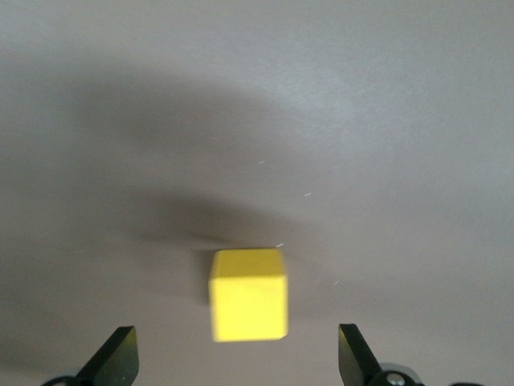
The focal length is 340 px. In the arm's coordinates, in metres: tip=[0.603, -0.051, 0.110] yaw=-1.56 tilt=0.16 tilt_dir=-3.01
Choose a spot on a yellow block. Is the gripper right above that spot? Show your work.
Yellow block: pixel (247, 279)
Where the gripper would land: (242, 242)
Offset right in the image: about 0.004 m
Offset up in the image: about -0.009 m
Image right, in the arm's axes = (cos(yaw), sin(yaw)) = (cos(-1.56), sin(-1.56)) = (0.011, -1.000)
Image up, in the arm's axes = (-sin(yaw), cos(yaw)) = (1.000, 0.011)
Move = offset right * image right + offset up * image up = 0.004 * (0.011, -1.000) + (-0.009) * (1.000, 0.011) = (-0.009, -0.004) m
New position = tip + move = (0.603, -0.051) + (-0.009, -0.004) = (0.594, -0.055) m
Distance to move = sqrt((-0.009)^2 + (-0.004)^2) = 0.010 m
Lined up (within 0.02 m)? 0.010 < 0.02, so yes
